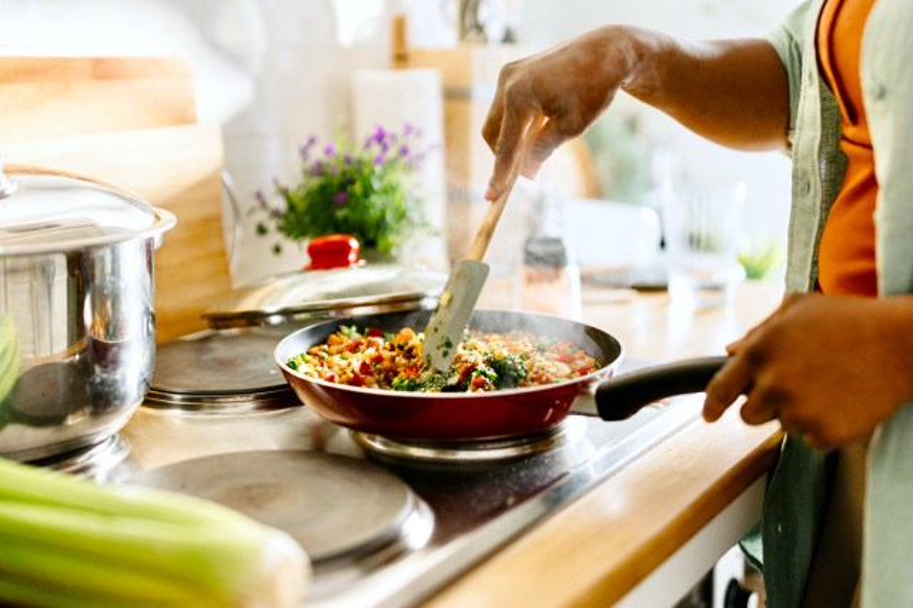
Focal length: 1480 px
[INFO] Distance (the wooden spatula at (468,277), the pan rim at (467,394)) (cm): 12.3
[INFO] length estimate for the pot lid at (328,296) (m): 0.223
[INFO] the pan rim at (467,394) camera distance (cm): 102.5
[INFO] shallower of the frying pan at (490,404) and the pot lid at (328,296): frying pan
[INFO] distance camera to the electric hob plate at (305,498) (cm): 97.0
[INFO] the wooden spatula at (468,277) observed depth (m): 1.116
